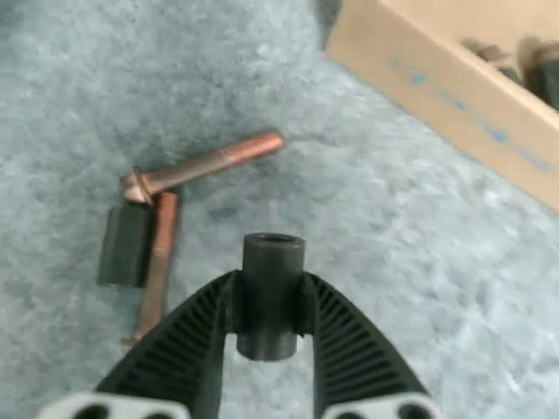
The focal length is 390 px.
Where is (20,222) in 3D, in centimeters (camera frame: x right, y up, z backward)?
(-11.8, -0.5, -17.3)

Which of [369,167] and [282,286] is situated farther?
[369,167]

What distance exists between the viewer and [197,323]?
95 mm

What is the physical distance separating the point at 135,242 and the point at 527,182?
0.601ft

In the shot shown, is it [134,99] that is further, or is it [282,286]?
[134,99]

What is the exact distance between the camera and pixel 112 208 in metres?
0.166

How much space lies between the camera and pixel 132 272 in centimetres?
16.2

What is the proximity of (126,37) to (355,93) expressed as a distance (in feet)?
0.378

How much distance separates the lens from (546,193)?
0.623 ft

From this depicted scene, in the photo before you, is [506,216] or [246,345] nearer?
[246,345]

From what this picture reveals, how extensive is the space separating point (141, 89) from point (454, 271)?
173mm

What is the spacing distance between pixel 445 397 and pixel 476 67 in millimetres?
142

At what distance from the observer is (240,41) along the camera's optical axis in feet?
0.645

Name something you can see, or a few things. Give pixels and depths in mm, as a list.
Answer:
- loose sleeve [127,245]: 164 mm
- copper-coloured bolt [204,166]: 177 mm
- black sleeve [273,262]: 108 mm

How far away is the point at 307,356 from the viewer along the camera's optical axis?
0.176m

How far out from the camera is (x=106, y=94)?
18.6 centimetres

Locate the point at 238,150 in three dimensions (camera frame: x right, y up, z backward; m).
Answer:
(-0.024, 0.027, -0.181)

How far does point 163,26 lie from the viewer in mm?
194
